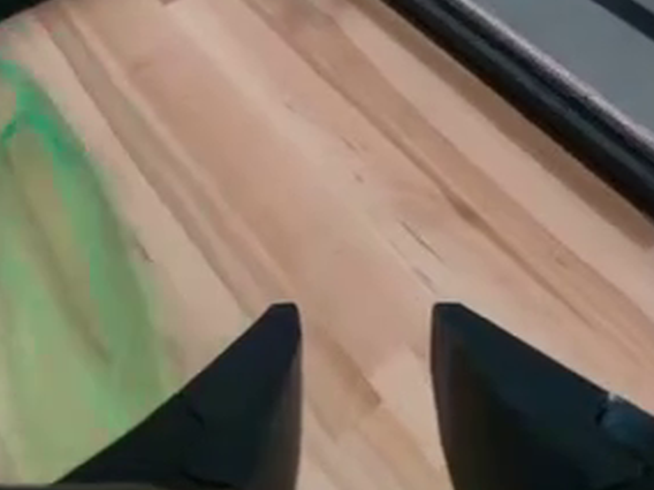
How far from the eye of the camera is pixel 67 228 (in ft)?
1.22

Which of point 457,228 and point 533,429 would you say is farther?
point 457,228

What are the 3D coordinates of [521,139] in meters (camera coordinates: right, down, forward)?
(0.100, -0.055, 0.386)

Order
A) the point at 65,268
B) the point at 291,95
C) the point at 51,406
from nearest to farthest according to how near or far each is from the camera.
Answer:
the point at 51,406 → the point at 65,268 → the point at 291,95

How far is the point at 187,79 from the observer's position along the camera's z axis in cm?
42.4

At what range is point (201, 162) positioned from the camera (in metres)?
0.39

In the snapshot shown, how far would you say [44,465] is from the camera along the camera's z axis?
305 mm

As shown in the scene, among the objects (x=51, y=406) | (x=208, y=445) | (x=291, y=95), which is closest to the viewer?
(x=208, y=445)

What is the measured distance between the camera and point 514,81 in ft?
1.27

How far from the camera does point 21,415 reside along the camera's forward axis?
1.041 ft

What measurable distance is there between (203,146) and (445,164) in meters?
0.13

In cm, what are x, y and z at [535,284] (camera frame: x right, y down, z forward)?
(9.3, 1.7, 34.0)

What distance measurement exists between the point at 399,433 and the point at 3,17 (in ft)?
1.18

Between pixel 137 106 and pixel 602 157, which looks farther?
pixel 137 106

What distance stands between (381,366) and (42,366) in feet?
0.49

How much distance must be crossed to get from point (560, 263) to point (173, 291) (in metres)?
0.18

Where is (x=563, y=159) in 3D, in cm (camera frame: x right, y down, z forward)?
(11.9, -4.3, 37.7)

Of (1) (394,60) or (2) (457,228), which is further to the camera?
(1) (394,60)

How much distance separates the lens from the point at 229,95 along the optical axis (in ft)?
1.36

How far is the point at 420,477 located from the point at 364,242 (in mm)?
111

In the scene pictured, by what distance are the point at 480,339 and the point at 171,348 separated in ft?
0.84

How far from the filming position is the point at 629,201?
0.36m

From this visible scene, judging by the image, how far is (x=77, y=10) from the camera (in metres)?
0.46
